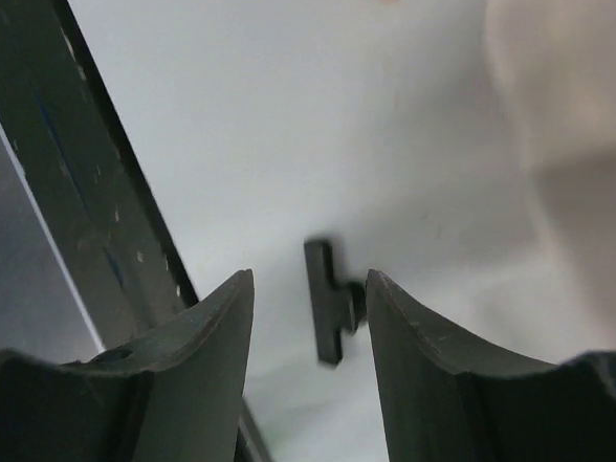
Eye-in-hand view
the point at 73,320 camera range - 42.3 cm
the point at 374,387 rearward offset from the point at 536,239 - 6.2 cm
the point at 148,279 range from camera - 37.7 cm
